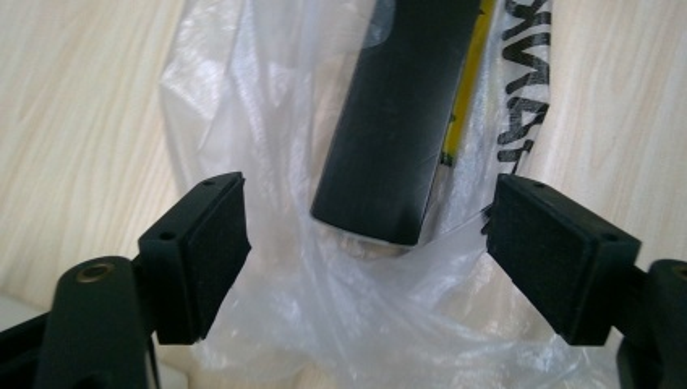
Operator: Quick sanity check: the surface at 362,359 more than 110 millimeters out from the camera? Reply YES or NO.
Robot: YES
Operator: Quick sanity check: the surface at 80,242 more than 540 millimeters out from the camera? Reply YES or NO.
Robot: NO
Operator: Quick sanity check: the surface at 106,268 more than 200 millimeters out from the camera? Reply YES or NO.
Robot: NO
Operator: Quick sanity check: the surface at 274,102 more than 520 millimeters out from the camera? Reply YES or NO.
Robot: NO
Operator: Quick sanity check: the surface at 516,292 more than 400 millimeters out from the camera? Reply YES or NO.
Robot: NO
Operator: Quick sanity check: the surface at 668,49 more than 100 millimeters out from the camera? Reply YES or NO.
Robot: YES
